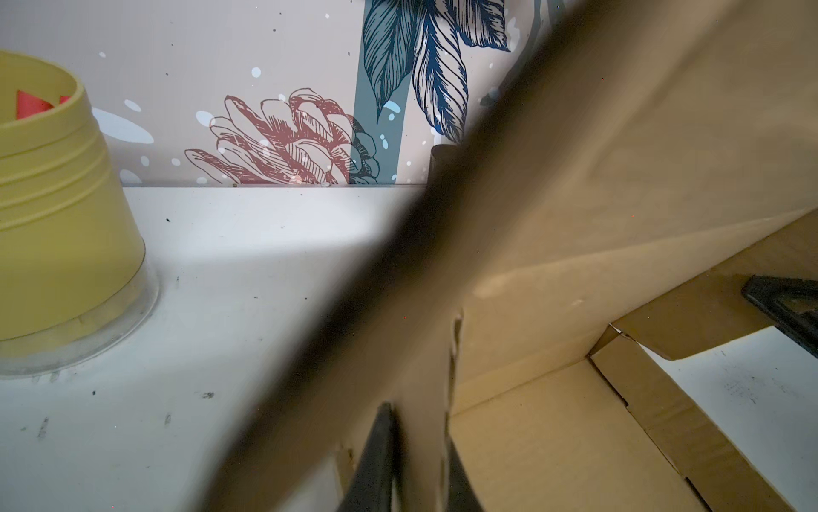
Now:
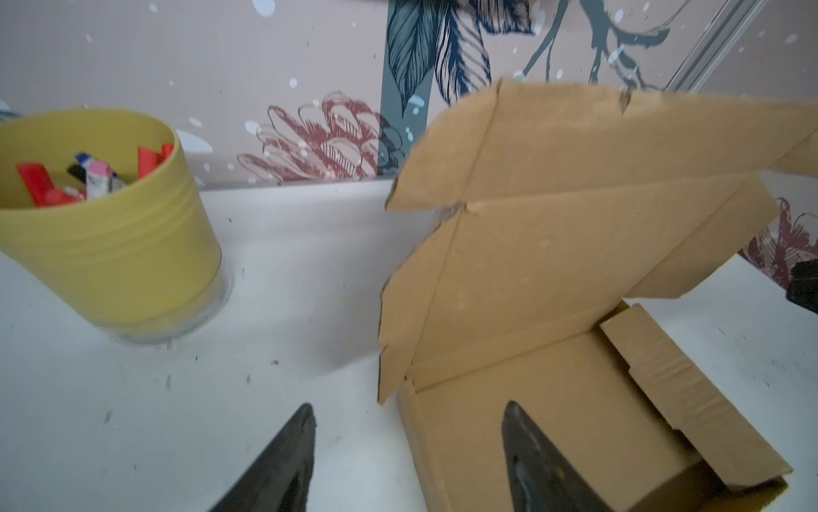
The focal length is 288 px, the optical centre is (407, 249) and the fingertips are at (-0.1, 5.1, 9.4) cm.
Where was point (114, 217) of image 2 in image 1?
out of view
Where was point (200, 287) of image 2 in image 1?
[107, 294]
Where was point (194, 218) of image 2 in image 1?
[101, 195]
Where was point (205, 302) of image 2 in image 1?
[116, 316]
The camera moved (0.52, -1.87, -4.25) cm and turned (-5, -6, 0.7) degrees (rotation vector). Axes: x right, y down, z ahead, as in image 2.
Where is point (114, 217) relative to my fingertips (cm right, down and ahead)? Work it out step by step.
Match in image 1: out of view, so can't triangulate
Depth ≈ 17.3 cm
Right of the camera ≈ -17.7 cm
Down from the camera ≈ -1.8 cm
Offset = (right, down, depth) - fingertips = (-17.7, -1.8, 17.3) - (-0.1, 5.1, 9.4) = (-17.6, -6.9, 7.9) cm
Would the fingertips close on that exact spot? no
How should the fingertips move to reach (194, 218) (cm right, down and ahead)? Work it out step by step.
Match in image 1: (101, 195)
Lens distortion: small
Without the rotation = (101, 195) rotated by (5, 6, -0.7) degrees = (154, 178)
Parallax in x = 154 - 194 = -40 px
Pixels from centre = 154 - 407 = -253 px
Depth = (focal length × move right - pixels from centre × move ahead) / parallax = (288 × 0.52 - (-253) × (-4.25)) / (-40) = (149.76 - 1075.25) / (-40) = -925.49 / (-40) = 23.1 cm
Right of the camera ≈ -17.0 cm
Down from the camera ≈ -2.3 cm
Offset = (right, down, depth) - fingertips = (-17.0, -2.3, 23.1) - (-0.1, 5.1, 9.4) = (-16.9, -7.4, 13.7) cm
Would the fingertips close on that exact spot? no
